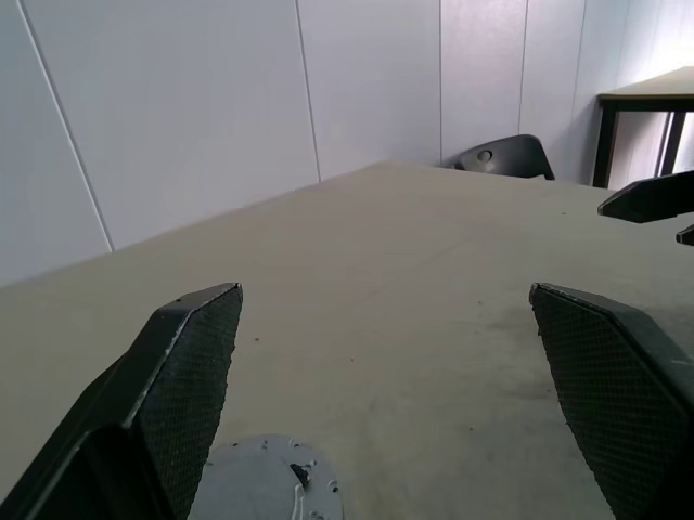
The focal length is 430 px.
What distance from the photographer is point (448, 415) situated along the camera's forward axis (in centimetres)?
26.7

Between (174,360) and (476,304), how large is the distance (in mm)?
339

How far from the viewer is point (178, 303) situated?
8.2 cm

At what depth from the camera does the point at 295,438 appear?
263 mm

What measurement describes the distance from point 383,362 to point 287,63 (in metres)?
0.59

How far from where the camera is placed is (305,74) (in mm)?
747

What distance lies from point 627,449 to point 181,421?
73mm

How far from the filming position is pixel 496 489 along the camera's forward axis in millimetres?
218

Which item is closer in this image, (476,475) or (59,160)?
(476,475)

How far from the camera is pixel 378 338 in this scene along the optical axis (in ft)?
1.14

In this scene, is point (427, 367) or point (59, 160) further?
point (59, 160)

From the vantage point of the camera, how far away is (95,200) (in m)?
0.57

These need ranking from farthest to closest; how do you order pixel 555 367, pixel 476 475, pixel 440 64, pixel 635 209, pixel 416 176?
1. pixel 440 64
2. pixel 416 176
3. pixel 635 209
4. pixel 476 475
5. pixel 555 367

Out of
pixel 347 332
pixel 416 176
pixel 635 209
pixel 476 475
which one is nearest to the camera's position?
pixel 476 475

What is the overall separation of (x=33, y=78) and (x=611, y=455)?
0.64 m

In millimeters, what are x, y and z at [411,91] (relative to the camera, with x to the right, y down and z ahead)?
(130, -365, 919)

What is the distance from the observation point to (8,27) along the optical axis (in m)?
0.47

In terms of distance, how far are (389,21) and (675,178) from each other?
0.71 meters

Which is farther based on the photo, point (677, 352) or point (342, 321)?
point (342, 321)

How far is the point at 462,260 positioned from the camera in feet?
1.50

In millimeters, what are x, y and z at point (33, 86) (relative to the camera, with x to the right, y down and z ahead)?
(-374, -206, 494)

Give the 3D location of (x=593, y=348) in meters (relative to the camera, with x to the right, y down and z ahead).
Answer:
(0.045, 0.016, 0.079)

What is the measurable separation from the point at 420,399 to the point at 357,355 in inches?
2.60
